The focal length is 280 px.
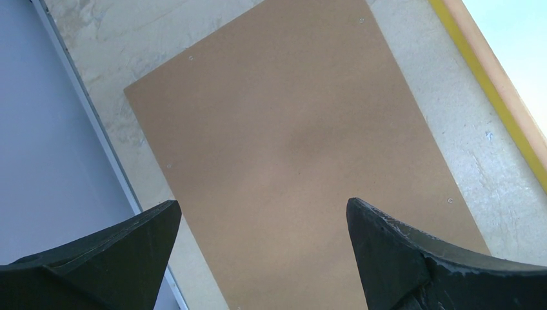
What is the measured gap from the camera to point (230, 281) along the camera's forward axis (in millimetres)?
345

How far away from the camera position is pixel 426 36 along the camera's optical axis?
0.934 ft

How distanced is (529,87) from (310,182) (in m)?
0.238

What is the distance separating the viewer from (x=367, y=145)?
0.995 feet

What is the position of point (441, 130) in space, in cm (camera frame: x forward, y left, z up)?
(28.9, -17.2, 2.8)

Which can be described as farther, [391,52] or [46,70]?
[46,70]

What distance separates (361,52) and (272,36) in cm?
10.1

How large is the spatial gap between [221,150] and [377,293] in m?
0.260

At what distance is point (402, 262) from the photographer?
0.085m

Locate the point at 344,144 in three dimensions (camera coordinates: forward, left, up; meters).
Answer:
(0.308, -0.075, 0.014)

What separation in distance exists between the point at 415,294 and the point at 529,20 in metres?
0.328

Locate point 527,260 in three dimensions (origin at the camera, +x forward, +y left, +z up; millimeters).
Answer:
(285, -259, -106)

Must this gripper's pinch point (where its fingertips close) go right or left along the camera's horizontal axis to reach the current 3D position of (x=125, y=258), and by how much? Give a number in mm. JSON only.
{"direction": "left", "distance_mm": 44}

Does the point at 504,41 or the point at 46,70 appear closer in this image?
the point at 504,41

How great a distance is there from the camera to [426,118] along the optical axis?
0.955 ft

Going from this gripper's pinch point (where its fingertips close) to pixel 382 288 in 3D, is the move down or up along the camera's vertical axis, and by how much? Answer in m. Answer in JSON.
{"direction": "down", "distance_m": 0.023}

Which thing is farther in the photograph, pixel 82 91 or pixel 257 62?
pixel 82 91

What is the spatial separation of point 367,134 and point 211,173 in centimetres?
18.9

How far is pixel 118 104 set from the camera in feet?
1.176

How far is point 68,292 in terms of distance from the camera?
67mm

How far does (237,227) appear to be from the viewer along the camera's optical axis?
13.32 inches

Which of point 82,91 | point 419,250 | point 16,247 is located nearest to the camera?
point 419,250

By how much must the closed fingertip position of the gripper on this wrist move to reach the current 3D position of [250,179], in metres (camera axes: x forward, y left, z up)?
(0.183, 0.024, 0.000)

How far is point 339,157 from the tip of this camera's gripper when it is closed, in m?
0.181

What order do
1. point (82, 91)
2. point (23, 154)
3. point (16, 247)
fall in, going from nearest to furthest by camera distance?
point (16, 247)
point (23, 154)
point (82, 91)

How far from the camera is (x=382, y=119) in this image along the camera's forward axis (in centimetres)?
29.8

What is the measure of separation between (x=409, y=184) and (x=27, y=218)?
40.5cm
